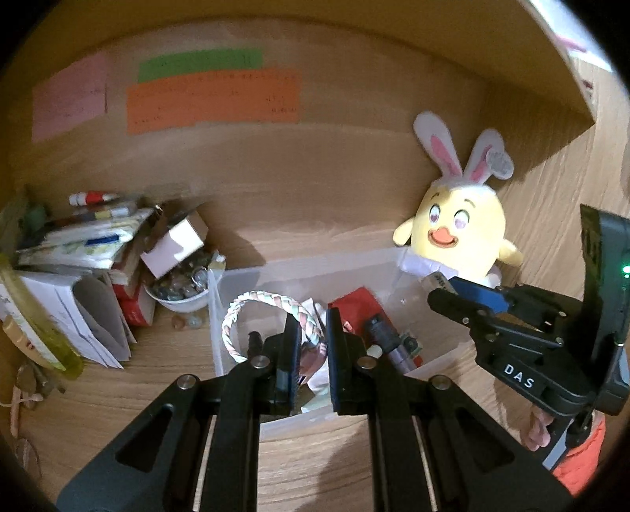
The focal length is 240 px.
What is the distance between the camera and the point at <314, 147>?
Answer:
That's 28.2 cm.
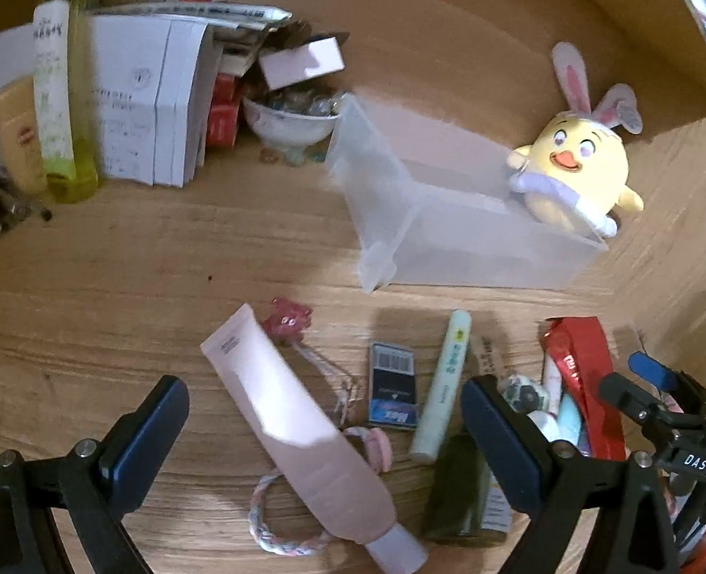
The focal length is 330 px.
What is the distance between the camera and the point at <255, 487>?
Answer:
That's 12.0 cm.
